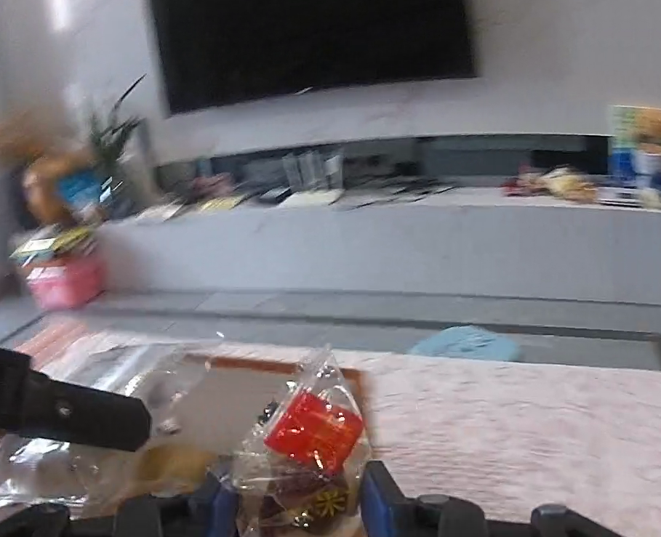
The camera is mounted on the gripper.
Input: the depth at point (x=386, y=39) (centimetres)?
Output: 164.2 centimetres.
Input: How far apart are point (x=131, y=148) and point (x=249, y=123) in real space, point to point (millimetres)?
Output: 565 millimetres.
